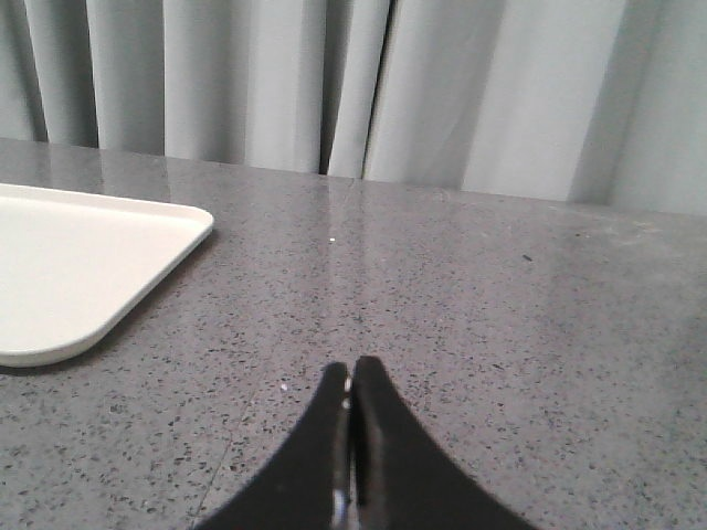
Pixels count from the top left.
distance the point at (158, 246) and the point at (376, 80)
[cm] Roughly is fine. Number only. 32
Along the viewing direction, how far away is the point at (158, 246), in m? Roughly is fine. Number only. 0.40
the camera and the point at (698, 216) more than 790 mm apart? no
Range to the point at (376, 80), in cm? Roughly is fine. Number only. 60
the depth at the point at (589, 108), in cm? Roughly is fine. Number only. 58
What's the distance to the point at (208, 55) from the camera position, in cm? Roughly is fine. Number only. 62
